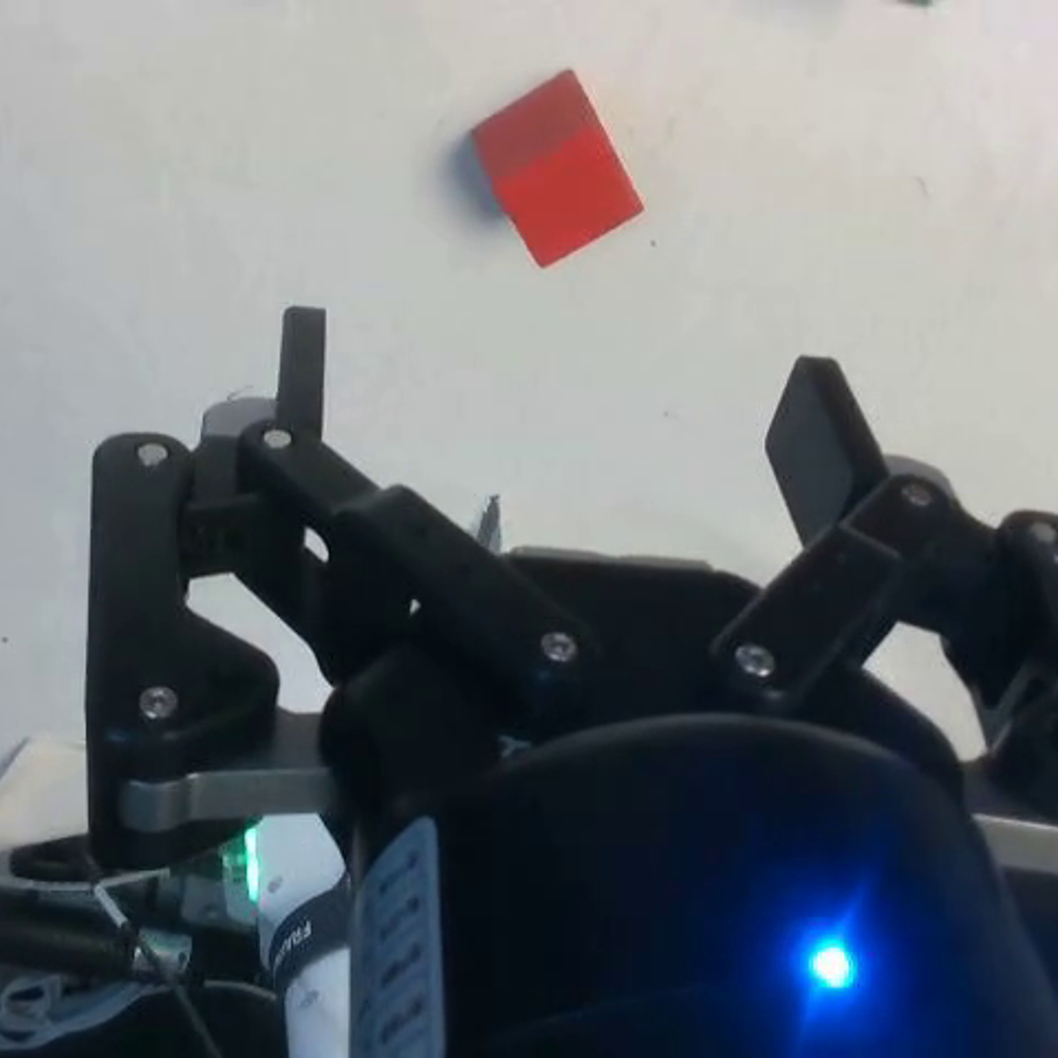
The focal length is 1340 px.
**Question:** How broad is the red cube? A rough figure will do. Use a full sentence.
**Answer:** A grasp on the red cube requires a jaw opening of about 51 millimeters.

